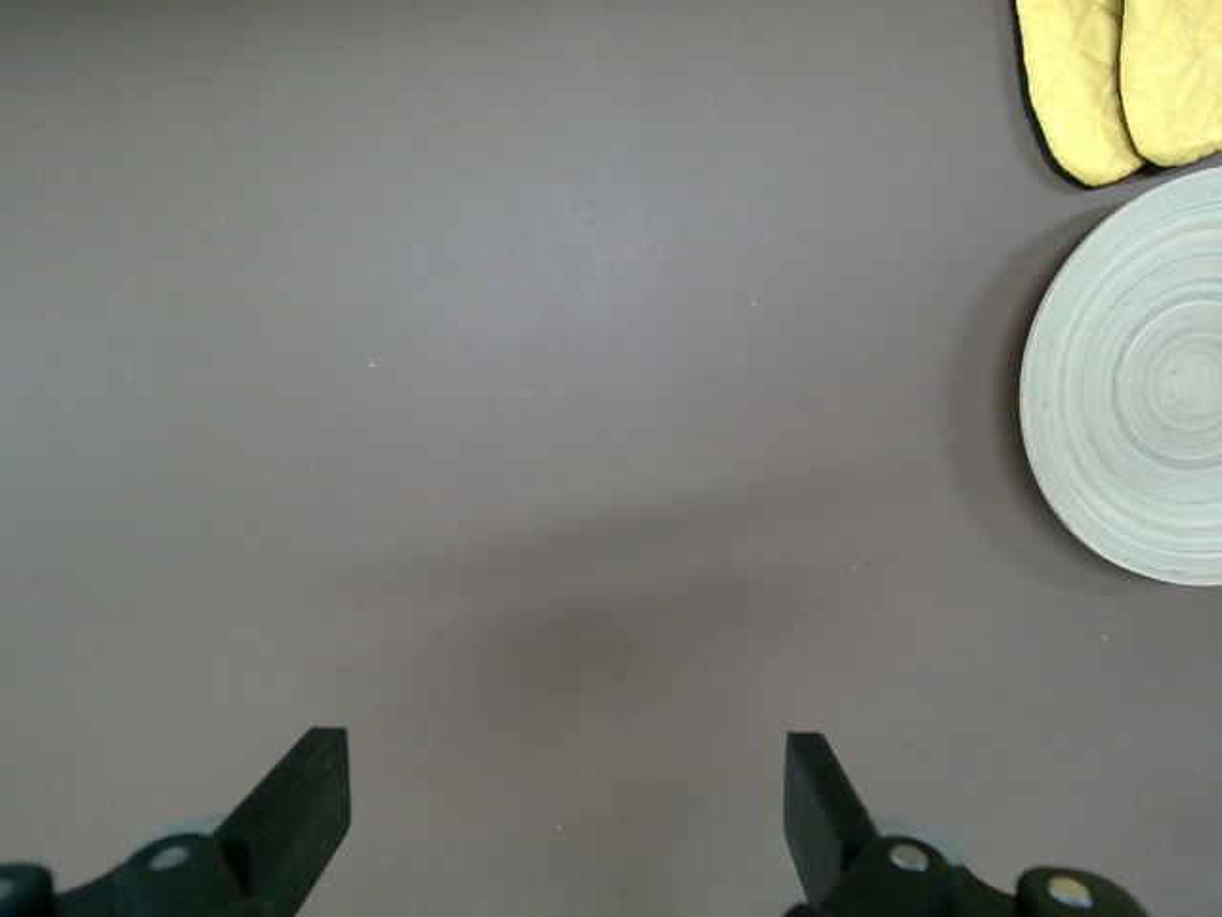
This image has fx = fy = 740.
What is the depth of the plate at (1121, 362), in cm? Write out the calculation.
True span ≈ 25.6 cm
Edge pixels: (1120, 211), (1120, 564)
Span in the image = 564 - 211 = 353 px
Distance = focal length * true span / span in the image = 740 * 25.6 / 353 = 53.7 cm
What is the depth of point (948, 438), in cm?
55.7
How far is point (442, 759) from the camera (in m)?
0.577
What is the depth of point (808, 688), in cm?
58.0
